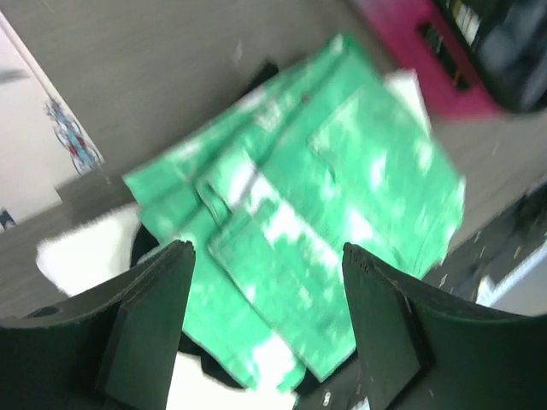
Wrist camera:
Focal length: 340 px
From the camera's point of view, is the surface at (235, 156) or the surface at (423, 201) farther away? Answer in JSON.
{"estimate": "surface at (423, 201)"}

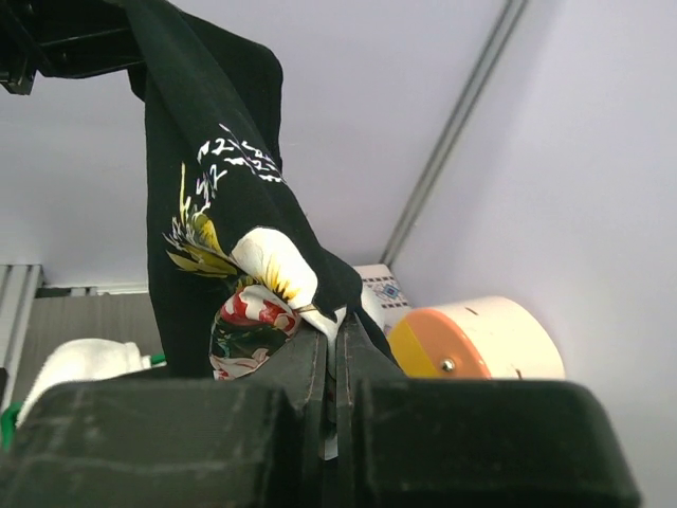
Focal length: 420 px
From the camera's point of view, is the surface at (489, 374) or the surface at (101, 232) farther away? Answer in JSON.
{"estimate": "surface at (101, 232)"}

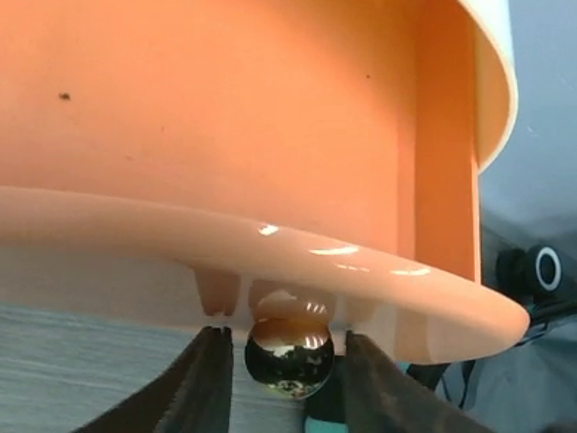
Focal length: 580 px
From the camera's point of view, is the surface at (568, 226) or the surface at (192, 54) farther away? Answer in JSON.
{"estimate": "surface at (568, 226)"}

